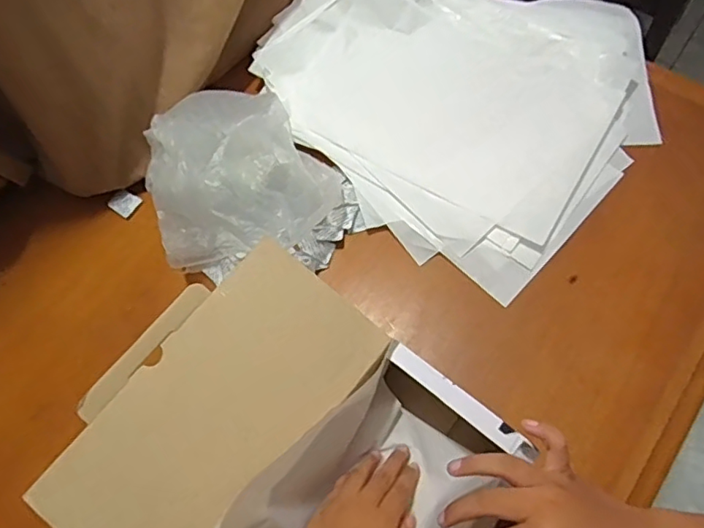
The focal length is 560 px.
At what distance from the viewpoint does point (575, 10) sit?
69.2 centimetres

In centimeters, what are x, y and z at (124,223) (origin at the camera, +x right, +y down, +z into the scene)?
(-26.7, -4.8, 65.5)

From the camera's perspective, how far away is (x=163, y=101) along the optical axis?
623 mm

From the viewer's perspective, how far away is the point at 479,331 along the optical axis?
58.1 centimetres

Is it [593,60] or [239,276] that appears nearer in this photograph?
[239,276]

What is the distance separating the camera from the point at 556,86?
65.0 centimetres

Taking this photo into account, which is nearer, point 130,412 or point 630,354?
point 130,412

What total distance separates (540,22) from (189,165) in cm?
46.3

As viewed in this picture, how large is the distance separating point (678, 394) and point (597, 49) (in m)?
0.400

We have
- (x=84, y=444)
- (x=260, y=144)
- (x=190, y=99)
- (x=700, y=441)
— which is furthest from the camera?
(x=700, y=441)

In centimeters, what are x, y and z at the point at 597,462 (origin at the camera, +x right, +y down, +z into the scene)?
(22.8, 18.5, 51.9)

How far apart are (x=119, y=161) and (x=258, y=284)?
27.0cm

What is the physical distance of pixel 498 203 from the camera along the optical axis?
2.005 ft

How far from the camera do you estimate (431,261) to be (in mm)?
608

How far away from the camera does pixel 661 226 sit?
0.614 m

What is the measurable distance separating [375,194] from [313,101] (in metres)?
0.140

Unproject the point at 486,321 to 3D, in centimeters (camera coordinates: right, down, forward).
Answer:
(14.0, 6.0, 58.4)

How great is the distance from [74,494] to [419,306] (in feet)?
1.164

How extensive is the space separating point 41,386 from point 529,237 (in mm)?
543

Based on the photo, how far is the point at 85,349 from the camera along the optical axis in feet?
2.000

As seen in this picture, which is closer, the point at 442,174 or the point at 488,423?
the point at 488,423

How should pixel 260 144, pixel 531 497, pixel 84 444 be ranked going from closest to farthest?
pixel 531 497 < pixel 84 444 < pixel 260 144

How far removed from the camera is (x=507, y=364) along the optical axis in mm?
566
